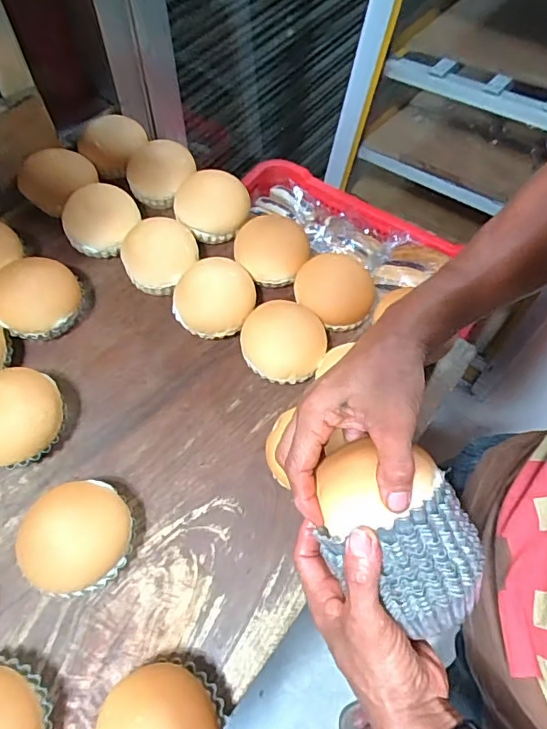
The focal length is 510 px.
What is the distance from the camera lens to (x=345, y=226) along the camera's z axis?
0.94 metres

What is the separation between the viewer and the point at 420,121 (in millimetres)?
1117

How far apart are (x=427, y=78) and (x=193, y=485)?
78.7 cm

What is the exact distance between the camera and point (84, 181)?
2.082 feet

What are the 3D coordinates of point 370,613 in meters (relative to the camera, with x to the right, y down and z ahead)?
(0.059, 0.150, 0.307)

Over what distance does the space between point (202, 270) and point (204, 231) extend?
0.284ft

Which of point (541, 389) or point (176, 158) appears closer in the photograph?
point (176, 158)

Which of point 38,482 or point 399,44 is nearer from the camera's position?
point 38,482

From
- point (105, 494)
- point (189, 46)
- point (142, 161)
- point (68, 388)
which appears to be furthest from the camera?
point (189, 46)

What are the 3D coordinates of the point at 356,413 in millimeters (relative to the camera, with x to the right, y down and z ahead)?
(55, 32, 336)

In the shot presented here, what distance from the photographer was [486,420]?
1296 mm

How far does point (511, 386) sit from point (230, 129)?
3.053ft

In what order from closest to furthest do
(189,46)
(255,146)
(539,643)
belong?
(539,643) < (189,46) < (255,146)

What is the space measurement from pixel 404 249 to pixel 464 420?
0.55 m

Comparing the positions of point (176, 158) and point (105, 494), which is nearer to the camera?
point (105, 494)

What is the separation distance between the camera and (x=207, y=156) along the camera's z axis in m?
1.09

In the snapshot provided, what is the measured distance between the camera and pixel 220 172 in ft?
2.09

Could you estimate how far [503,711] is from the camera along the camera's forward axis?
0.41 m

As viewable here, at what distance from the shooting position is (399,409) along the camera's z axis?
1.058 feet

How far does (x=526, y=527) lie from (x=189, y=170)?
1.804 feet

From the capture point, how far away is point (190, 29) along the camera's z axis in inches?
34.33

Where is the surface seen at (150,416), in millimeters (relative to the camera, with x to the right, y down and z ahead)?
(-132, 56, 549)

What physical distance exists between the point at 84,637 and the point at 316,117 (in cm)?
136.4
